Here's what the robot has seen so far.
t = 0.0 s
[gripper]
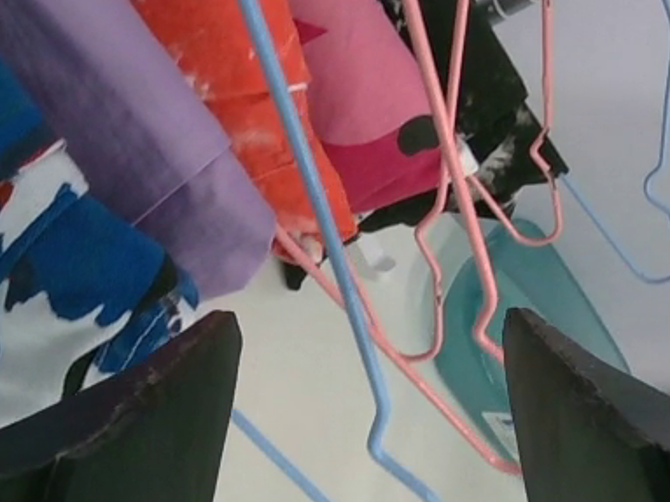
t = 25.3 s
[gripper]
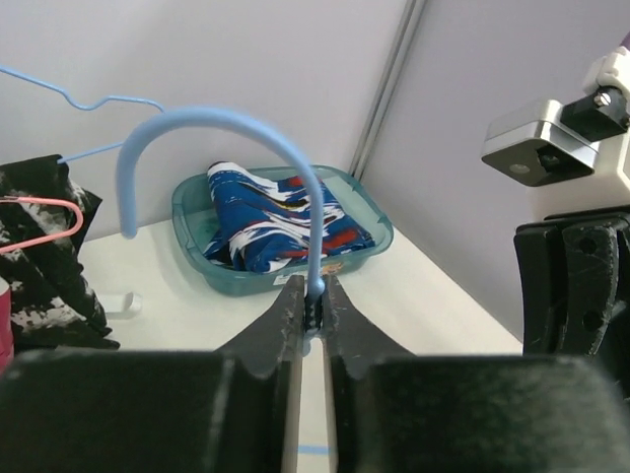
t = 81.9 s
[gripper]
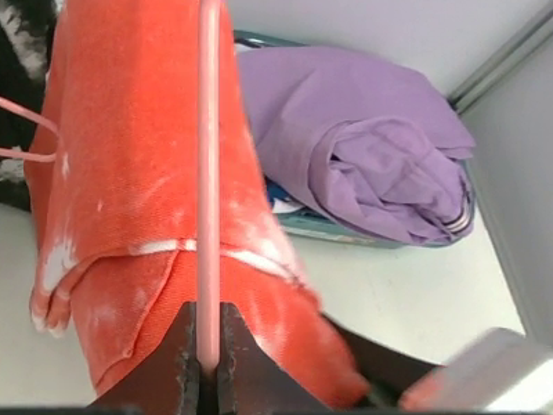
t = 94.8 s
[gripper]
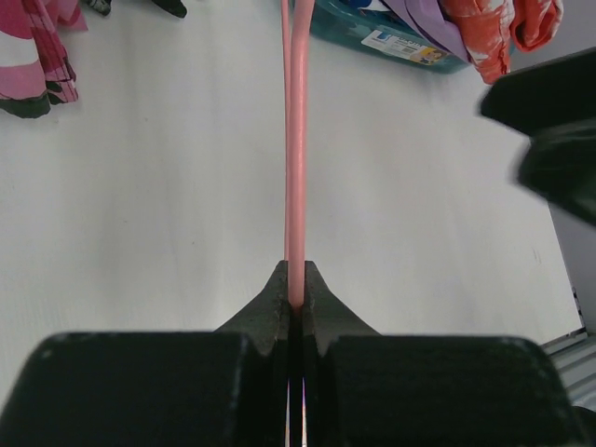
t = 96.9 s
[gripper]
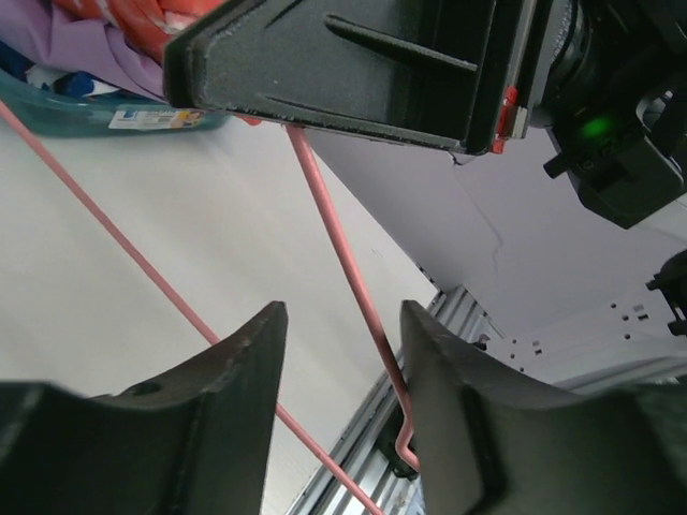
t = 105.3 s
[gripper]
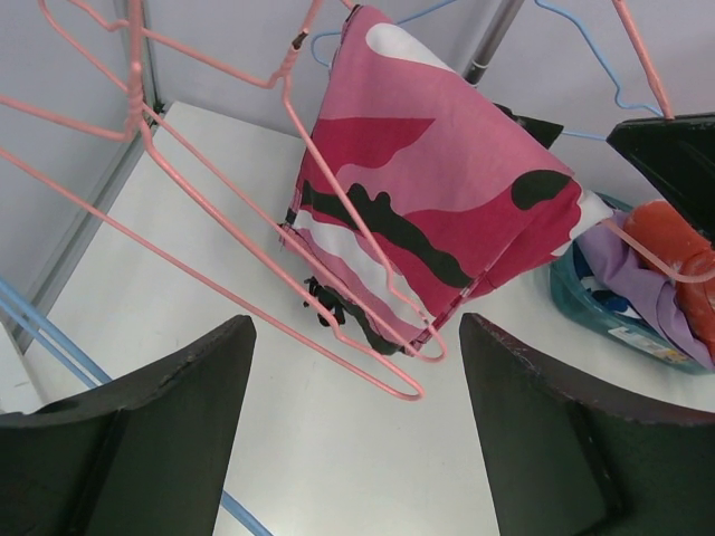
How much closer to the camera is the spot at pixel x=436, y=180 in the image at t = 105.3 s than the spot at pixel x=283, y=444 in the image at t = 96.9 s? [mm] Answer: 119 millimeters.
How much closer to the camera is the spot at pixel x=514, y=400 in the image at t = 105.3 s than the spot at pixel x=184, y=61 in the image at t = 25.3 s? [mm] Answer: 458 millimeters.
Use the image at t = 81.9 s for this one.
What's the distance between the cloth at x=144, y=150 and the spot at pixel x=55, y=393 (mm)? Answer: 379 millimeters.
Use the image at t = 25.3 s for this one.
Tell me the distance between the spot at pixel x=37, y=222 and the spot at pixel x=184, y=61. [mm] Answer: 307 millimeters.
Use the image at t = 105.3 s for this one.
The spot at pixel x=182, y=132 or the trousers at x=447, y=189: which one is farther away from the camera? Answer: The spot at pixel x=182, y=132.
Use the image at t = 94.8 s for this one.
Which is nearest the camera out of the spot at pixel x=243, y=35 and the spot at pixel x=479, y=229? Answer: The spot at pixel x=243, y=35.
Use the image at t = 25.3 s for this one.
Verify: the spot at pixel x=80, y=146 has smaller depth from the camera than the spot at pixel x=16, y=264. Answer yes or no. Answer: No.
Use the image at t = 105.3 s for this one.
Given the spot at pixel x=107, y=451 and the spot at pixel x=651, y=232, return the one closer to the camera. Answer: The spot at pixel x=107, y=451.
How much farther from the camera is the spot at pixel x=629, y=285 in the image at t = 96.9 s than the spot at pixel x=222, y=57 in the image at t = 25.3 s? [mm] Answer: 96 millimeters.
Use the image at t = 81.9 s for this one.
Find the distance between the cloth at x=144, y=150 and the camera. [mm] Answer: 191 millimeters.
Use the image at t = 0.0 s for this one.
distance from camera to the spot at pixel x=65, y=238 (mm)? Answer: 200 millimeters.
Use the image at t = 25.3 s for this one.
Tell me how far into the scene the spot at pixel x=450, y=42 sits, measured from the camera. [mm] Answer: 739 millimeters.
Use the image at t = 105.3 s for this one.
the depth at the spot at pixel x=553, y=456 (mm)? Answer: 78 millimeters.
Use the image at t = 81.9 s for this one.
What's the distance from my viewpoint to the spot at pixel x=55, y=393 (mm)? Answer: 474 millimeters.
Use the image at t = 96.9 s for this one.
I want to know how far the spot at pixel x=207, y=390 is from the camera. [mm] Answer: 71 millimeters.
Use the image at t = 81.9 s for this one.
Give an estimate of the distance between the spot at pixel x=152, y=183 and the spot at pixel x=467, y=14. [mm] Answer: 675 millimeters.
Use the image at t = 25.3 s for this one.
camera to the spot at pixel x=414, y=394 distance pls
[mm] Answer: 35 millimeters.
